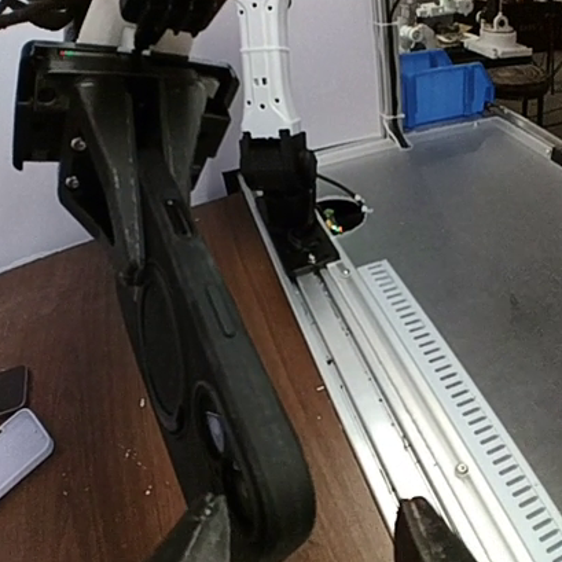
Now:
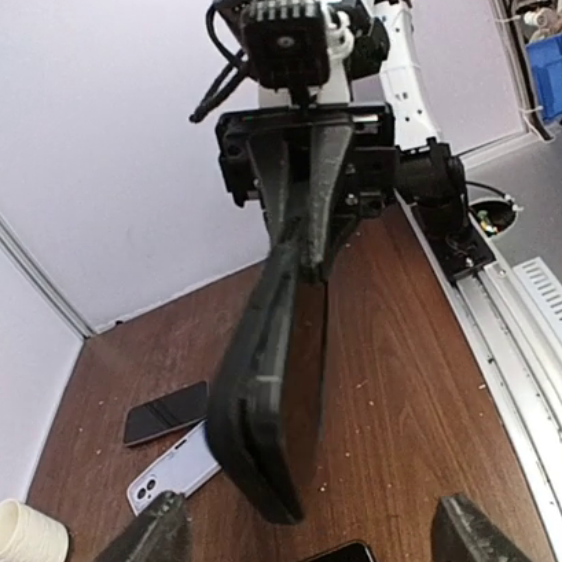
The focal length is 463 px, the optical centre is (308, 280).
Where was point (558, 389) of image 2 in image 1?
[402, 395]
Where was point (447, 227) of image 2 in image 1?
[291, 221]
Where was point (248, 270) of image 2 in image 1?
[77, 248]
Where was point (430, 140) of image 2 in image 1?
[283, 132]
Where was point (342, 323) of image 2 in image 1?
hidden
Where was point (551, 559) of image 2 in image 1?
out of view
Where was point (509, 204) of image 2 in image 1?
[358, 204]
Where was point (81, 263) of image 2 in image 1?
out of view
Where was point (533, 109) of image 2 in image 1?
[395, 116]
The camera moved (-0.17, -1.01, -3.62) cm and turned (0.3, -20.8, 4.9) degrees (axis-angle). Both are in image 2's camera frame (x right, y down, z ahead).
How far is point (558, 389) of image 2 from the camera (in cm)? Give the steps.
In image 1: (402, 395)
Lens distortion: too large to triangulate
Depth ≈ 39.0 cm
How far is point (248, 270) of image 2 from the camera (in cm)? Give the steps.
In image 1: (77, 248)
Lens distortion: too large to triangulate
Depth ≈ 82.2 cm
